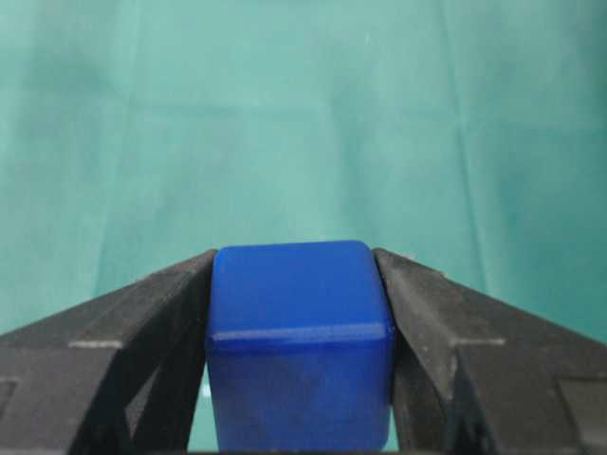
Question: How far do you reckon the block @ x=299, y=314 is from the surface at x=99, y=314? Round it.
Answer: Around 4 centimeters, point to point.

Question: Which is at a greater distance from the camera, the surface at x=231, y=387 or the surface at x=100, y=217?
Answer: Looks like the surface at x=100, y=217.

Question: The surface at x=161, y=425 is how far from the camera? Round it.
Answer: I'd say 12 centimeters.

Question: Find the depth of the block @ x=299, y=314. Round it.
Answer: 12 centimeters from the camera.

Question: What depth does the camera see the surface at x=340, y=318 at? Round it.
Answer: I'd say 12 centimeters.

